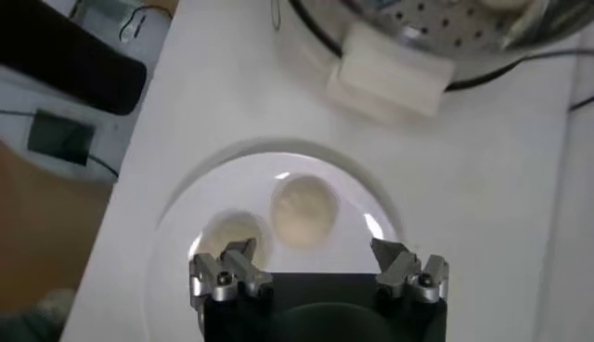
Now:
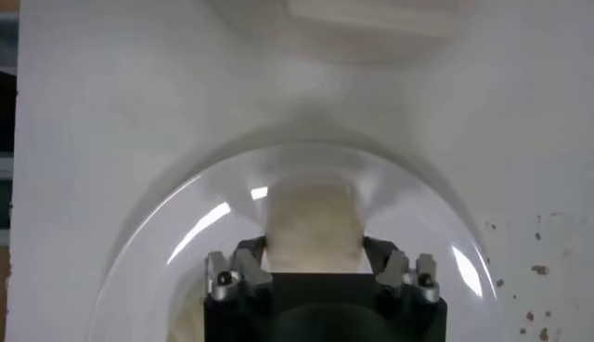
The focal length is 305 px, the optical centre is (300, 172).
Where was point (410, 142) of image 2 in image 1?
[384, 175]
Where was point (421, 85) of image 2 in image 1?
[401, 141]
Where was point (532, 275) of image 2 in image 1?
hidden
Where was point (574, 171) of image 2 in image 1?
[485, 223]
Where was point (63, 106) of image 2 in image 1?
[177, 93]
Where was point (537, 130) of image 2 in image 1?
[468, 190]
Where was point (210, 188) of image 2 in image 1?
[253, 167]
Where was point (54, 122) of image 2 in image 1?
[168, 101]
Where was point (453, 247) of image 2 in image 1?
hidden
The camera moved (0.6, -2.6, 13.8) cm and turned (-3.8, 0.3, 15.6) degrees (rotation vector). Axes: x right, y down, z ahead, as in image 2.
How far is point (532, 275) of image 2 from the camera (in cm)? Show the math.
In image 1: hidden, so can't triangulate
Estimated depth ≈ 26.5 cm
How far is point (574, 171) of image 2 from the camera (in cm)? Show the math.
In image 1: (485, 223)
Lens distortion: small
Without the rotation = (485, 223) rotated by (3.8, -0.3, -15.6) degrees = (486, 152)
Parallax in x = 486 - 574 = -88 px
Pixels from centre = 486 - 300 = 186 px
Depth = (focal length × move right - pixels from centre × move ahead) / parallax = (305 × 0.6 - 186 × 13.8) / (-88) = (183 - 2566.8) / (-88) = -2383.8 / (-88) = 27.1 cm
